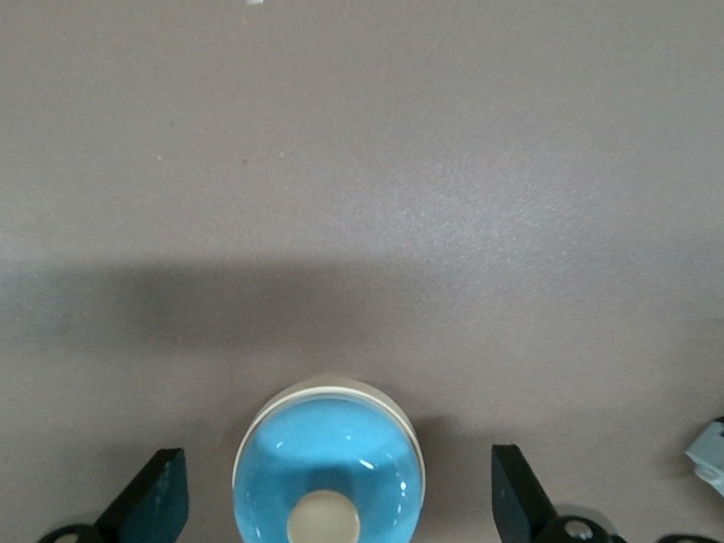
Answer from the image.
[request] Tell me the distance between the camera and the point at (130, 130).
[reply] In this image, the depth of the point at (130, 130) is roughly 7.0 inches.
[request] Can you measure the point at (305, 353) to the point at (288, 280)?
[reply] Going straight from the point at (305, 353) to the point at (288, 280) covers 1.0 inches.
[request] The point at (327, 496) or the point at (518, 259): which one is farther away from the camera?
[reply] In terms of distance to the camera, between the point at (327, 496) and the point at (518, 259) the larger belongs to the point at (518, 259).
[request] closer to camera: the point at (314, 473) or the point at (305, 353)?
[reply] Comparing the point at (314, 473) with the point at (305, 353), the nearer to the camera is the point at (314, 473).
[request] Please report the distance between the lens and the point at (423, 276).
[reply] The point at (423, 276) is at a depth of 7.1 inches.
[request] In this picture, how far from the camera is the point at (288, 280)?
[reply] Measured from the camera, the point at (288, 280) is 7.1 inches away.
